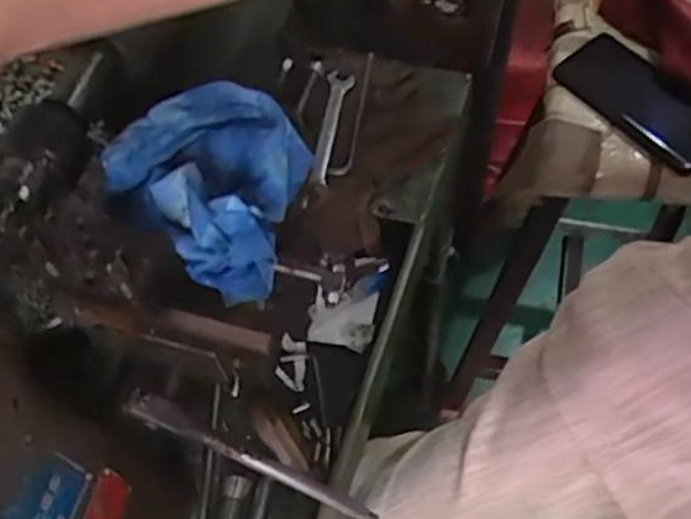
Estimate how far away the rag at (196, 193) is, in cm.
35.3
